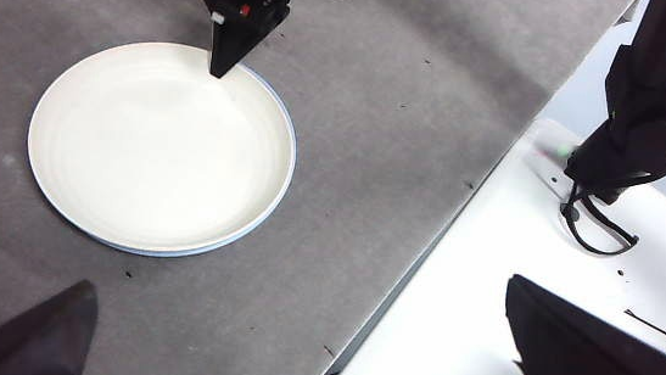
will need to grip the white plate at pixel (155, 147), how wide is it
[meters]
0.217 m

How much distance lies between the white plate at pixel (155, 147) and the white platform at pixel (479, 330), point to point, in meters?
0.308 m

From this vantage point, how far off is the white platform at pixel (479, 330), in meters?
0.450 m

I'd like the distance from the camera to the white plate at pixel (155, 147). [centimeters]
47.3 cm

